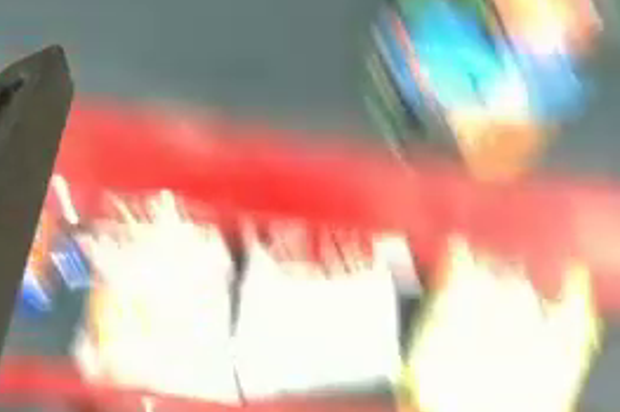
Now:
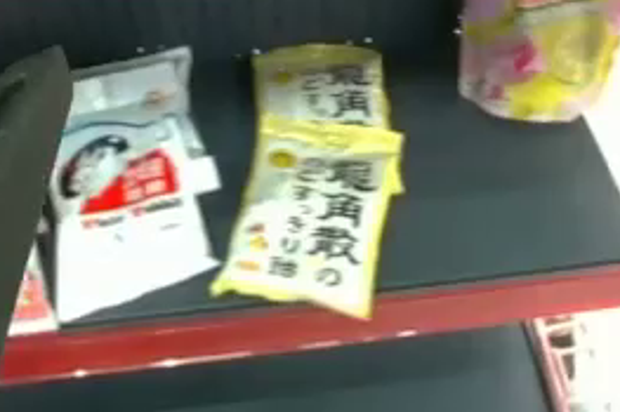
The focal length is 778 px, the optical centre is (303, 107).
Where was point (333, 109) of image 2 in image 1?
hidden
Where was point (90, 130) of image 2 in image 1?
hidden
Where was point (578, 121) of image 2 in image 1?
out of view
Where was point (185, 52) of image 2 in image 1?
hidden
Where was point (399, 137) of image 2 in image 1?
hidden
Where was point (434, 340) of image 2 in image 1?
hidden
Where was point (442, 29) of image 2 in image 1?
out of view
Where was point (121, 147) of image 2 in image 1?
hidden
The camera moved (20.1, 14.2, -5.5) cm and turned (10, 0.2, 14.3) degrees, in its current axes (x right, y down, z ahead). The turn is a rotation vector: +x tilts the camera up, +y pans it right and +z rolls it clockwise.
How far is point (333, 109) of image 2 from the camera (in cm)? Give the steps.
In image 1: hidden, so can't triangulate
Estimated depth ≈ 75.7 cm
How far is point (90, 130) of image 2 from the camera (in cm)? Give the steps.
In image 1: hidden, so can't triangulate
Estimated depth ≈ 70.8 cm
